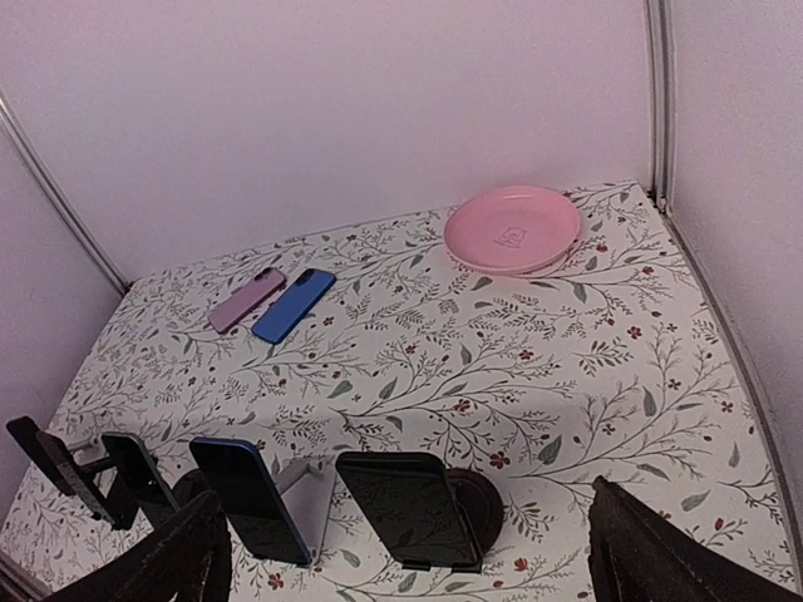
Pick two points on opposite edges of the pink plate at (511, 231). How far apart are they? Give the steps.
Real size ≈ 19.5 cm
Edge pixels: (444, 230), (579, 230)
Apparent size = 579 − 444 = 135 px
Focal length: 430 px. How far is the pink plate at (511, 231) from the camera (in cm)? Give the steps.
Distance = focal length × real size ÷ apparent size = 430 × 19.5 ÷ 135 = 62.1 cm
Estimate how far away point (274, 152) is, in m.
0.669
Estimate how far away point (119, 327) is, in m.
0.779
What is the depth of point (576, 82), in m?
0.531
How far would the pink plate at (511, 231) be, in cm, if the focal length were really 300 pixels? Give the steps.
Distance = focal length × real size ÷ apparent size = 300 × 19.5 ÷ 135 = 43.3 cm
